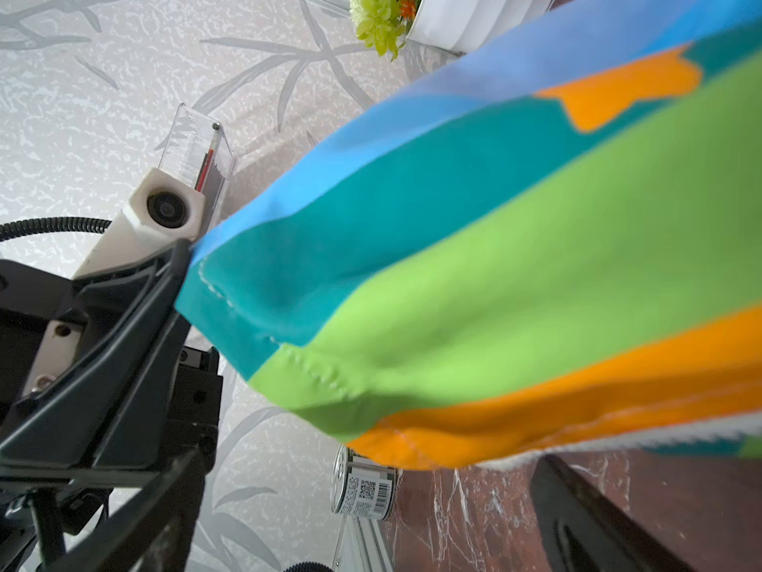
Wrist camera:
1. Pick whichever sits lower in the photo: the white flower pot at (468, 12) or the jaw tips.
The jaw tips are lower in the photo.
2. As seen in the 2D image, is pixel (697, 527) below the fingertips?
Yes.
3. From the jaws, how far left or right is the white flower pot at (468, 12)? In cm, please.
It's 10.2 cm right.
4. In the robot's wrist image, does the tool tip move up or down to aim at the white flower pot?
Go up.
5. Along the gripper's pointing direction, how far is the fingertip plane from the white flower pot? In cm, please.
Still 31.6 cm.
